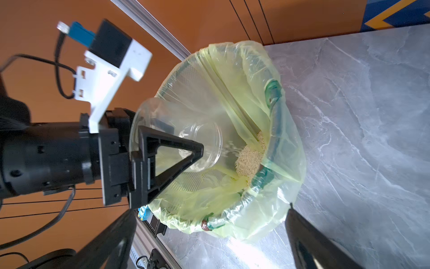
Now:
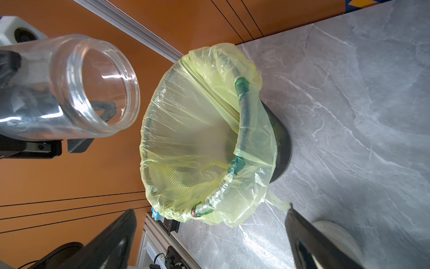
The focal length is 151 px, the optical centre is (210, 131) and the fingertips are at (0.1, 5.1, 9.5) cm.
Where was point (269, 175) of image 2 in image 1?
[293, 191]
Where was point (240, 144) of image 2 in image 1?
[271, 155]
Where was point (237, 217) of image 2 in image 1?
[251, 234]
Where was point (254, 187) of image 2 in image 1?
[275, 202]
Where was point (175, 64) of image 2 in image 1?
[190, 57]
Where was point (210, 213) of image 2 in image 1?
[221, 227]
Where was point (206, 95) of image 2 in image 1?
[217, 95]
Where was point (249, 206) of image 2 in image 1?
[267, 223]
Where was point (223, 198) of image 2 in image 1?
[244, 214]
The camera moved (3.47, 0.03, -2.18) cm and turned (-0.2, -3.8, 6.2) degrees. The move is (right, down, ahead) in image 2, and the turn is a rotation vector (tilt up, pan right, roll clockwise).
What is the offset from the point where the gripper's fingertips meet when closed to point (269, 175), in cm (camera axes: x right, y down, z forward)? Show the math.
In image 1: (293, 191)
Lens distortion: small
Corrected for the turn = (293, 191) rotated by (0.2, 3.8, -6.2) degrees = (313, 183)
Parallax in x = 313 − 269 = 44 px
Pixels from centre = 313 − 210 = 103 px
Depth = (focal length × move right − pixels from centre × move ahead) / parallax = (151 × 3.47 − 103 × (-2.18)) / 44 = (523.97 − (-224.54)) / 44 = 748.51 / 44 = 17.0 cm
Right of the camera ≈ 6.7 cm
Down from the camera ≈ 4.6 cm
From the fingertips = (right, down, depth) − fingertips = (6.7, 4.6, 17.0) − (0.1, 5.1, 9.5) = (6.6, -0.5, 7.5) cm
Is that point where the fingertips would close? no
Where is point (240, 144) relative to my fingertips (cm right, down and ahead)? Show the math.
In image 1: (271, 155)
Lens distortion: small
Corrected for the turn = (271, 155) rotated by (0.2, 3.8, -6.2) degrees = (285, 148)
Parallax in x = 285 − 240 = 45 px
Pixels from centre = 285 − 210 = 75 px
Depth = (focal length × move right − pixels from centre × move ahead) / parallax = (151 × 3.47 − 75 × (-2.18)) / 45 = (523.97 − (-163.5)) / 45 = 687.47 / 45 = 15.3 cm
Right of the camera = (x − centre x) × depth / focal length = (240 − 210) × 15.3 / 151 = 3.0 cm
Down from the camera = (y − centre y) × depth / focal length = (144 − 131) × 15.3 / 151 = 1.3 cm
From the fingertips = (right, down, depth) − fingertips = (3.0, 1.3, 15.3) − (0.1, 5.1, 9.5) = (2.9, -3.8, 5.8) cm
Is that point where the fingertips would close? no
